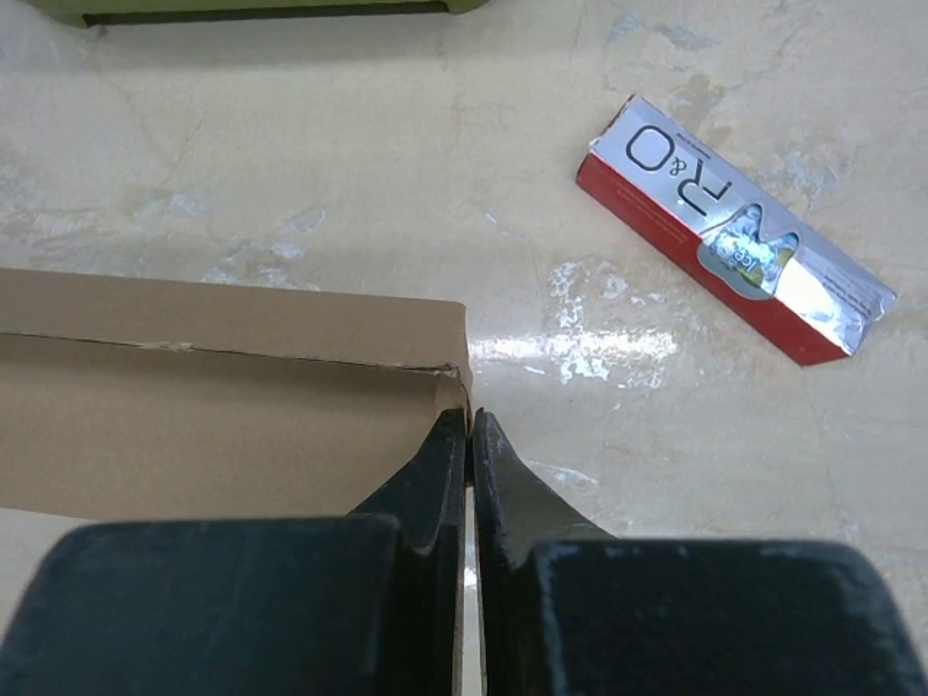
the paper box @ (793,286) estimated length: 18 cm.
